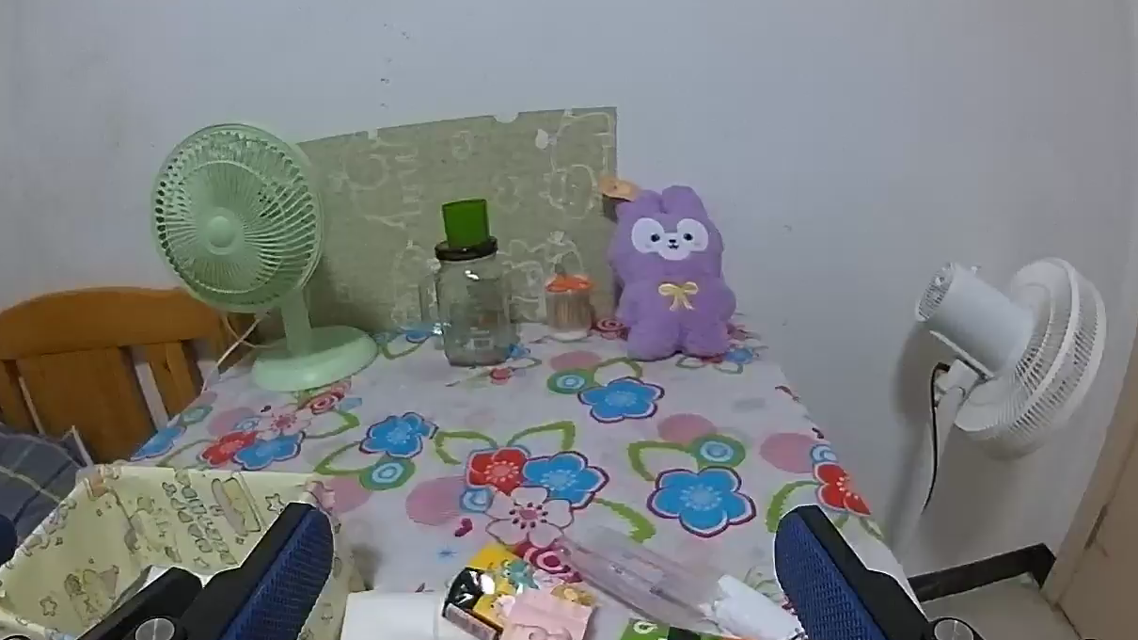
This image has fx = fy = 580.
1. Sliding the green desk fan at x=235, y=208 away from the purple plush at x=669, y=247? Push it right or left, as the camera sees it?
[1] right [2] left
2
2. Say the green desk fan at x=235, y=208 is blown rightward. Does it drift toward the middle or the edge of the image?
[1] the edge [2] the middle
2
